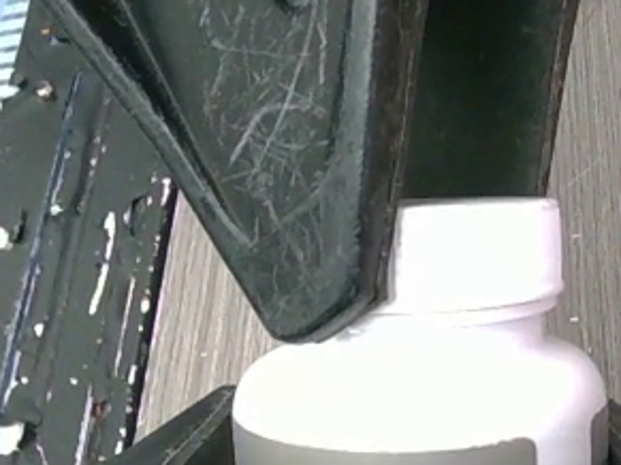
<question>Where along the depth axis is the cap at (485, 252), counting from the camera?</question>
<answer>The camera is 10 cm from the cap at (485, 252).</answer>
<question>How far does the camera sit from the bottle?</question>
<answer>Maybe 10 cm.</answer>
